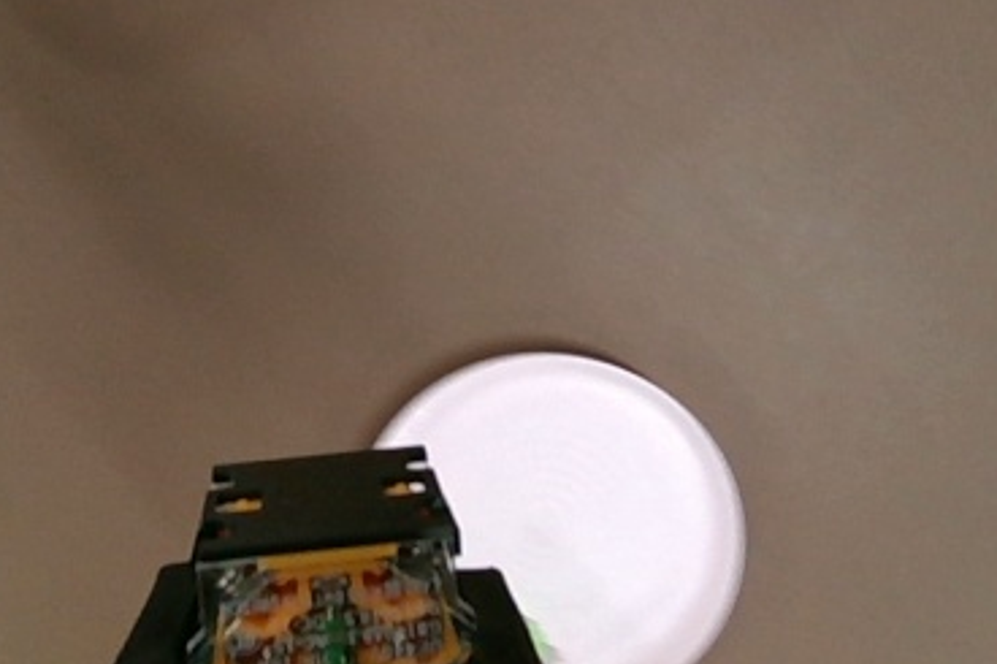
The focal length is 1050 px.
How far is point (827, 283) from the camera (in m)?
0.499
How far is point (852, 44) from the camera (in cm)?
48.6
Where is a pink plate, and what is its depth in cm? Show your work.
Location: (602, 491)
Opposite edges: (476, 363), (706, 648)
Apparent size = sqrt((706 - 476)^2 + (648 - 363)^2) = 366 px
Actual size ≈ 18.0 cm
Depth = focal length * actual size / apparent size = 1050 * 18.0 / 366 = 51.6 cm
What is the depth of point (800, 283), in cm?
50.0
